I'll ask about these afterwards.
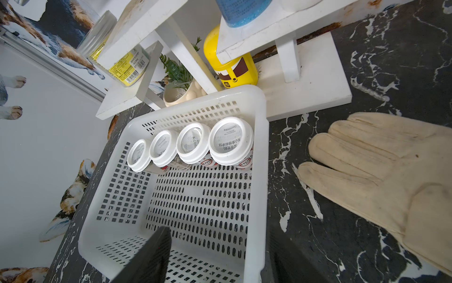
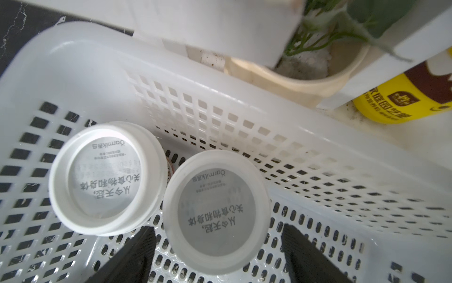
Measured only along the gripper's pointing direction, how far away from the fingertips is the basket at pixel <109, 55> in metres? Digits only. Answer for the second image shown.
0.045
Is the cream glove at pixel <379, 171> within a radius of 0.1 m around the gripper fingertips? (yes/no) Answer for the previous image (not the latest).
No
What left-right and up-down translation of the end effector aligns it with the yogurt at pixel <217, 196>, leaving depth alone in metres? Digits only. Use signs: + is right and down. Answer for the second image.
[-0.002, -0.012]
